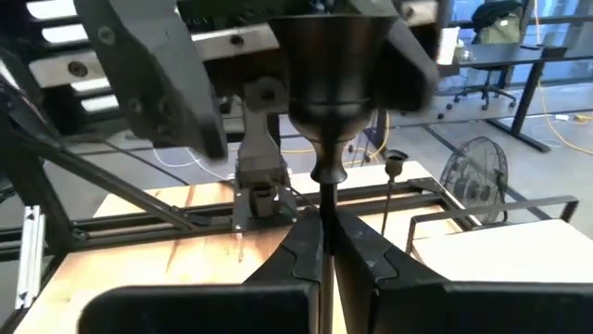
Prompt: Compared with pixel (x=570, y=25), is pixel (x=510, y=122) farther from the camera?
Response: no

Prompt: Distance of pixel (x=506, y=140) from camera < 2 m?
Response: no

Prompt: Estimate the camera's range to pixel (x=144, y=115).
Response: roughly 0.12 m

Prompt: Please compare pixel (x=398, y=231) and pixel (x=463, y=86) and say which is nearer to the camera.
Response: pixel (x=398, y=231)

